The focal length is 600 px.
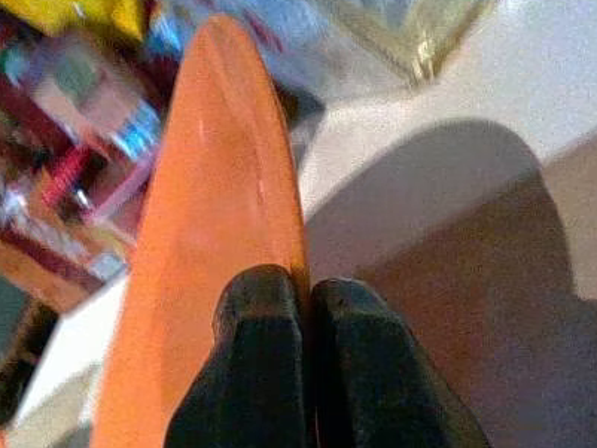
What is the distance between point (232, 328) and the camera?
75 mm

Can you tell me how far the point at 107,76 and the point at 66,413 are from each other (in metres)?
0.236

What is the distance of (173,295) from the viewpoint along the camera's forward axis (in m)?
0.236

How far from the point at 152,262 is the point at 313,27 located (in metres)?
0.130

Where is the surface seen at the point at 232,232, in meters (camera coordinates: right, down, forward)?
(-0.022, 0.003, 0.201)

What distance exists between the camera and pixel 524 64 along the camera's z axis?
23.4 cm

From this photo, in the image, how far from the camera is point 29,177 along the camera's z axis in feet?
1.597

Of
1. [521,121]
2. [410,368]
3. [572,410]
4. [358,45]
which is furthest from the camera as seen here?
[358,45]

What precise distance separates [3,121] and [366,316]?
1.561 feet

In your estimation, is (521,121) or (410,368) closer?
(410,368)

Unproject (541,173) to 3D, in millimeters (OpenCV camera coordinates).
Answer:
(74, -15, 190)

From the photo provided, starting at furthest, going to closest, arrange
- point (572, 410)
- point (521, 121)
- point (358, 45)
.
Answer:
point (358, 45) → point (521, 121) → point (572, 410)

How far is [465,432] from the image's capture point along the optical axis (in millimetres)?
65

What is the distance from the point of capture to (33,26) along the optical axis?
1.472 ft

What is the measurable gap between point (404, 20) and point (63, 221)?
0.320m

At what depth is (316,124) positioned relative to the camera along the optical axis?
359 mm

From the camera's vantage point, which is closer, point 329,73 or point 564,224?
point 564,224

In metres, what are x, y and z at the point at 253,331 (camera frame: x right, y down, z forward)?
(-0.005, 0.013, 0.073)

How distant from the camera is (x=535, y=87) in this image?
22.0 centimetres

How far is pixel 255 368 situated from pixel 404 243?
16.5 cm

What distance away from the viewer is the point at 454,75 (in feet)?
0.890

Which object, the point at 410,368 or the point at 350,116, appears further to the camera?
the point at 350,116

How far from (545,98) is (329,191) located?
0.117 metres
